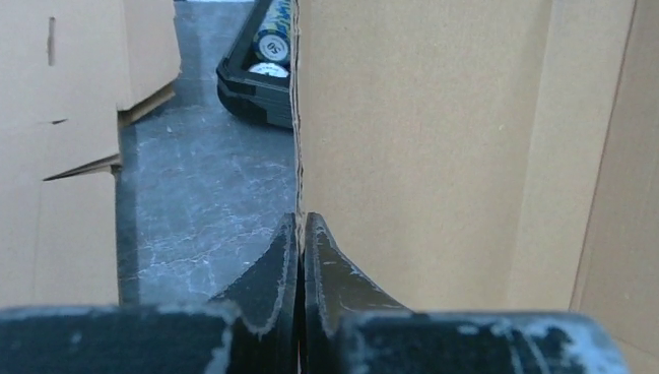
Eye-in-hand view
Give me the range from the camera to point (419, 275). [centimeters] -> Around 24.2 centimeters
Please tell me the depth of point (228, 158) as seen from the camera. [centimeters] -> Around 38.0 centimeters
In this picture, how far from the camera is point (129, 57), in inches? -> Around 15.1 inches
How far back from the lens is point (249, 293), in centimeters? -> Around 8.3 centimeters
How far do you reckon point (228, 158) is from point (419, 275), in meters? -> Around 0.207 meters
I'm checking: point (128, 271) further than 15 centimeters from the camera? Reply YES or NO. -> YES
